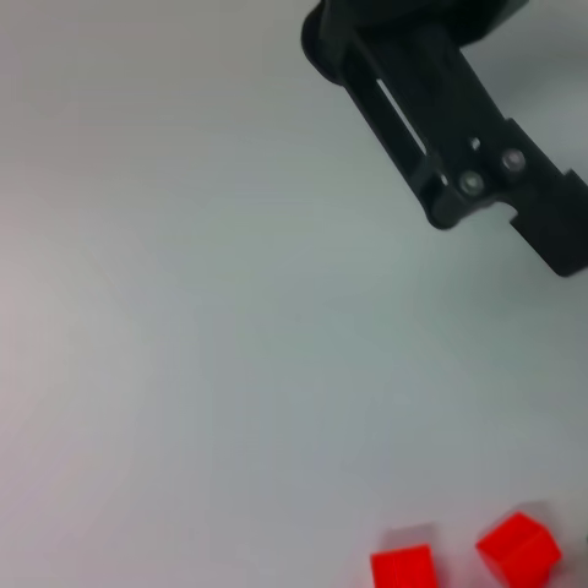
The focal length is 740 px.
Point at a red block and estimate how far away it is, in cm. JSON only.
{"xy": [404, 569], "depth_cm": 18.6}
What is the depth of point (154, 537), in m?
0.206
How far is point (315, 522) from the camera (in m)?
0.205
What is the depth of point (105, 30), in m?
0.314
